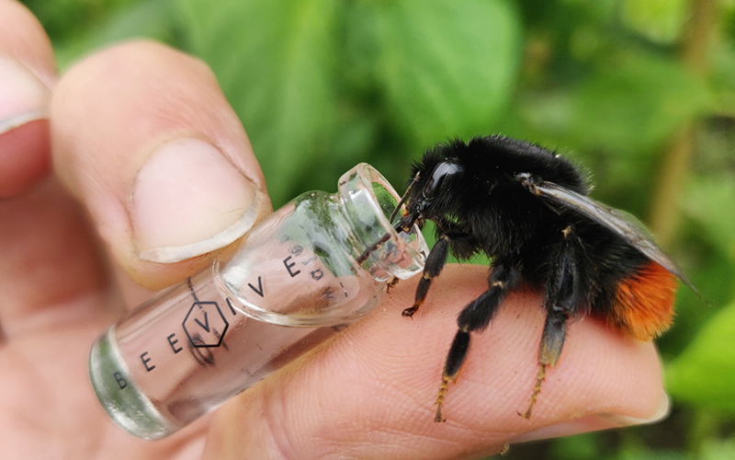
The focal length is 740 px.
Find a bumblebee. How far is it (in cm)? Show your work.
Pixel: (535, 246)
Edges: (411, 179), (670, 320)
Apparent size = sqrt((670 - 411)**2 + (320 - 179)**2) = 295 px
True size ~ 2.2 cm
Depth = focal length * true size / apparent size = 740 * 2.2 / 295 = 5.5 cm
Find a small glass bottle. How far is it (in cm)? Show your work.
Pixel: (254, 306)
Edges: (106, 406), (398, 199)
Apparent size = sqrt((398 - 106)**2 + (406 - 199)**2) = 358 px
True size ~ 2.5 cm
Depth = focal length * true size / apparent size = 740 * 2.5 / 358 = 5.2 cm
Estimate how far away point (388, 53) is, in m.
0.07
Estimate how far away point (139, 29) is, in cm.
7.5
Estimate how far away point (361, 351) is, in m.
0.05
